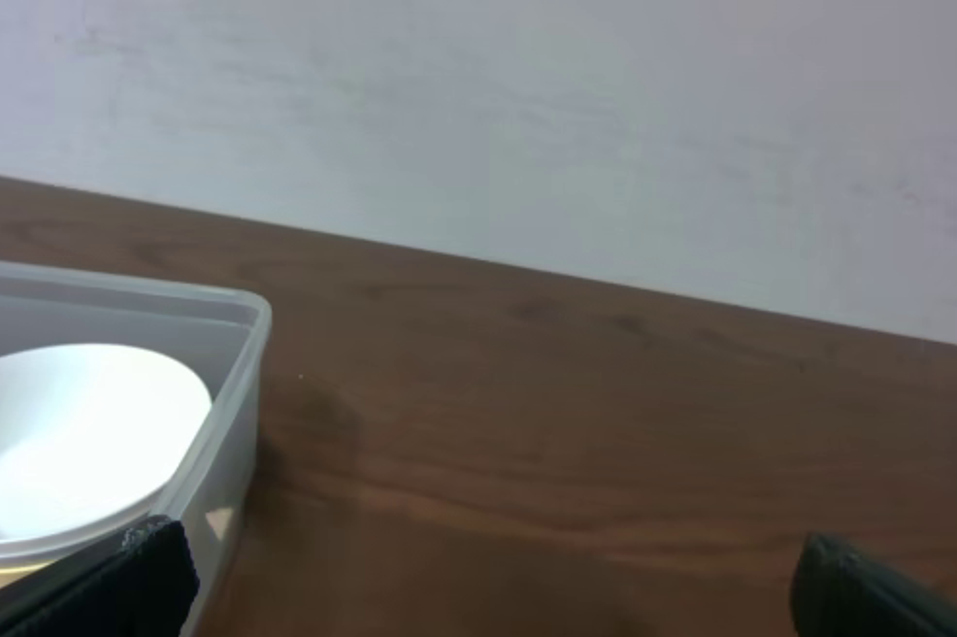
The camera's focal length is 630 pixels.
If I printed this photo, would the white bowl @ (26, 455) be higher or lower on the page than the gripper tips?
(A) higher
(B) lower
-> (A) higher
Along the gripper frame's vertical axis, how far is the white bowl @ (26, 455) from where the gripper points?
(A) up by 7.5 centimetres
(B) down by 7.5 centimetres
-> (B) down by 7.5 centimetres
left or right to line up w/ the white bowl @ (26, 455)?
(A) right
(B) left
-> (B) left
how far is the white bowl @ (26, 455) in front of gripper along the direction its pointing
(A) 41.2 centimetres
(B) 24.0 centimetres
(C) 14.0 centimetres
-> (C) 14.0 centimetres
